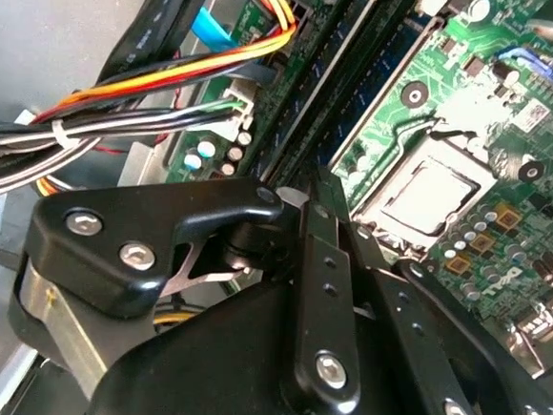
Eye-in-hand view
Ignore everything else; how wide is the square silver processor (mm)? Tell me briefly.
Probably around 54 millimetres.
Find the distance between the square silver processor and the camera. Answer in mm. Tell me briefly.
183 millimetres.
